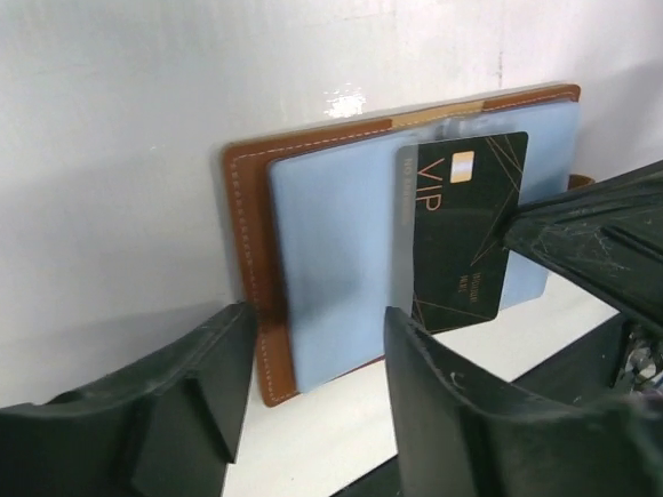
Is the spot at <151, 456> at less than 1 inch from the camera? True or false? False.
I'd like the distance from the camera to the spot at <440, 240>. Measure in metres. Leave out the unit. 0.171
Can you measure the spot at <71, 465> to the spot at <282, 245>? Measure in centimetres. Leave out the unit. 9.5
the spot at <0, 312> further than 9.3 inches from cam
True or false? False.
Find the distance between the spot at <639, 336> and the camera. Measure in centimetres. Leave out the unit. 34.5
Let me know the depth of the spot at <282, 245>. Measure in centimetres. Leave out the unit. 14.1
